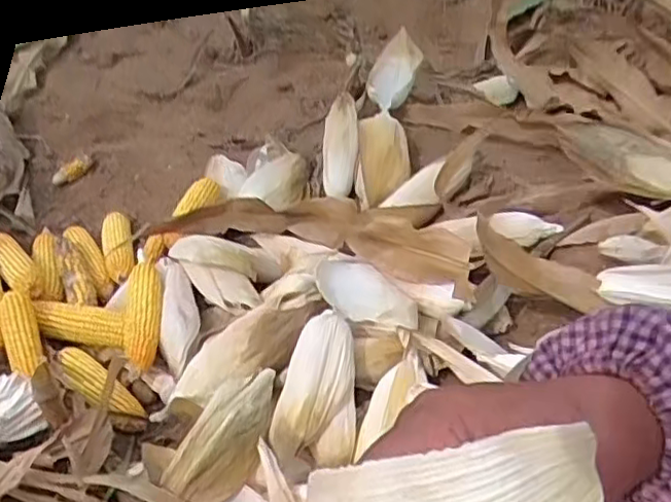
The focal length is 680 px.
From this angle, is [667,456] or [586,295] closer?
[667,456]

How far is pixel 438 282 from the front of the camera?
96.8 cm

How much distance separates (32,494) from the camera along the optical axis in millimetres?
750

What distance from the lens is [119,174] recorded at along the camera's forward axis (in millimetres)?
1404

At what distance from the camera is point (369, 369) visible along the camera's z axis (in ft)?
3.172

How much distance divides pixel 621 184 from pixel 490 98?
0.527 metres

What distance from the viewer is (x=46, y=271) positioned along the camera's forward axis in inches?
44.33

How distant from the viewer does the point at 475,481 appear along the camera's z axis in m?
0.133

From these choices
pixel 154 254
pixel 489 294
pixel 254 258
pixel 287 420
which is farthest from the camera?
pixel 154 254

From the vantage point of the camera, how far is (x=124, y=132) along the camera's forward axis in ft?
5.050

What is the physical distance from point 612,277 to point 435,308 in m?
0.250

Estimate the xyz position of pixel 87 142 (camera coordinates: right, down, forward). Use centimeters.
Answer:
(-56.1, -24.6, 154.1)

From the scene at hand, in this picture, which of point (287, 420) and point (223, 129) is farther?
point (223, 129)

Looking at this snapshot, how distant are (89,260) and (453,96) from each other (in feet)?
2.720

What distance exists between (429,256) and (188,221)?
1.585 feet

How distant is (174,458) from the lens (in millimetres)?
827

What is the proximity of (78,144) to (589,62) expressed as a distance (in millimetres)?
1119

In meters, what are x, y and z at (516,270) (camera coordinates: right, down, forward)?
(0.241, 0.025, 0.908)

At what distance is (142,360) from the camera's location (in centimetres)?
100.0

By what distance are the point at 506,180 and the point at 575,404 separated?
1.000 metres

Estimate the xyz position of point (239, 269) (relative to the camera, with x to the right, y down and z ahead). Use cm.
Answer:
(-14.9, 2.8, 105.1)

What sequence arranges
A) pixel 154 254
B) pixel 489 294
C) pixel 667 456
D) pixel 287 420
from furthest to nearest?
pixel 154 254
pixel 489 294
pixel 287 420
pixel 667 456
